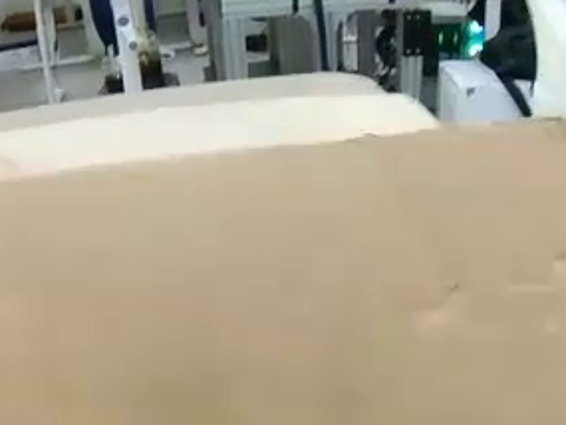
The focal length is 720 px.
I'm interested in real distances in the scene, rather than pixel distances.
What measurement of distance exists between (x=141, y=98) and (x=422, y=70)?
5.473 feet

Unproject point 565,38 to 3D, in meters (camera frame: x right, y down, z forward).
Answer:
(0.274, -0.176, 0.657)

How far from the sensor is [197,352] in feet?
0.512

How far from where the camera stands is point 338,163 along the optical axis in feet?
0.537

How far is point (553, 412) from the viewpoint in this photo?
0.166 m

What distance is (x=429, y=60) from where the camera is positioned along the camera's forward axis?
231.3 centimetres

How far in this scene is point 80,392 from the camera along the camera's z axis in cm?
15.2

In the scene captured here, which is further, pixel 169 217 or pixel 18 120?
pixel 18 120

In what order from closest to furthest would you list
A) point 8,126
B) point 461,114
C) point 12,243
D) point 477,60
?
point 12,243 → point 8,126 → point 461,114 → point 477,60

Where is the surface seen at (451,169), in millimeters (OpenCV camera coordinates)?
(40, -11, 168)

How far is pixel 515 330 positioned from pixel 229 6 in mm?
2010

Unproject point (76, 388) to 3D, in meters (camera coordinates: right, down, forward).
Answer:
(-0.046, 0.038, 0.152)

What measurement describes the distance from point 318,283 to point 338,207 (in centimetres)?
1.8

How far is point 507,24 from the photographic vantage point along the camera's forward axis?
2.310 metres

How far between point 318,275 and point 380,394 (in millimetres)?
31

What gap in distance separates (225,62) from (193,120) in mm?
1553

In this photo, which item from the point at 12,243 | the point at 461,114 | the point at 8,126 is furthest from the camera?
the point at 461,114

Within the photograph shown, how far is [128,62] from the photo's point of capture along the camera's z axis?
2067 mm

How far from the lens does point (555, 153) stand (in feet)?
0.563

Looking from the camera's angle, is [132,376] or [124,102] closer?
[132,376]

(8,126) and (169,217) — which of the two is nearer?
(169,217)

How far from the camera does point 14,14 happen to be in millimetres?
4811

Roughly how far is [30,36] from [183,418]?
4895mm
